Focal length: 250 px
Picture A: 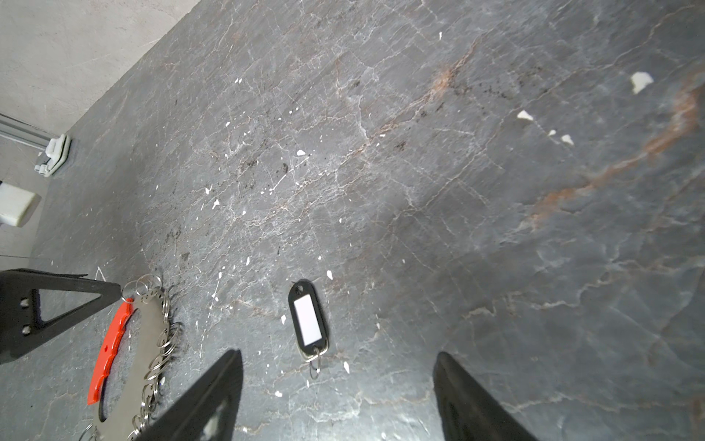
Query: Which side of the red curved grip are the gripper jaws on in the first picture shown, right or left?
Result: right
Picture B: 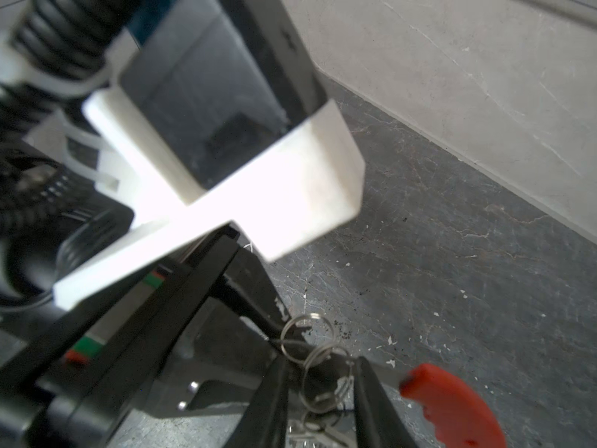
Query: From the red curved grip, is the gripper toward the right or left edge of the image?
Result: left
